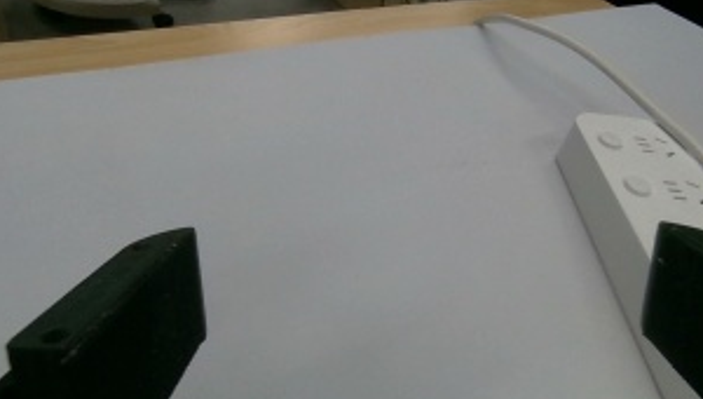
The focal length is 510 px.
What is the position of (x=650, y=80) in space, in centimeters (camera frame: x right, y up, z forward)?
(26.1, 10.3, 43.6)

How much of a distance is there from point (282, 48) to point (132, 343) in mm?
358

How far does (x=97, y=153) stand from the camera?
287 mm

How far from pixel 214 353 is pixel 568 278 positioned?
0.570 ft

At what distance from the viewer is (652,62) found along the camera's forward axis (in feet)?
1.537

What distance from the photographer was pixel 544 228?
0.279 m

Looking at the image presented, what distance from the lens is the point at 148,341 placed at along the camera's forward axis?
0.078 metres

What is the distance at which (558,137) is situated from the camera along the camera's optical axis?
0.350m

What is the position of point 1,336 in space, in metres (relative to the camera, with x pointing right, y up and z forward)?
(-0.136, -0.054, 0.200)

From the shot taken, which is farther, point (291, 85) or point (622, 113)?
point (622, 113)

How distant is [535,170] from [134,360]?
290 mm

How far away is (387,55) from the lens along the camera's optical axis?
41.3cm

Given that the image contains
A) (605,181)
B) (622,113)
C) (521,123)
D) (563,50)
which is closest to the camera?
(605,181)

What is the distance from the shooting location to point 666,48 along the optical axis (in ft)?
1.637

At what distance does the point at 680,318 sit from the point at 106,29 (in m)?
1.811

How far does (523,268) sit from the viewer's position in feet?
0.838

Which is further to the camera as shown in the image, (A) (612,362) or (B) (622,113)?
(B) (622,113)

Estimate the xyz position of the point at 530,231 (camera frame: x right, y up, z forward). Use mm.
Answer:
(99, -18, 277)

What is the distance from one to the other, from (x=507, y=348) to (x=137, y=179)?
20.6cm

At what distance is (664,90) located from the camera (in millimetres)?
427

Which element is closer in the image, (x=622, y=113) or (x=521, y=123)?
(x=521, y=123)

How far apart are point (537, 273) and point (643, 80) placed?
279mm

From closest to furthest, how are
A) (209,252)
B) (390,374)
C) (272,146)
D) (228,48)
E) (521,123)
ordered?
(390,374) → (209,252) → (272,146) → (521,123) → (228,48)
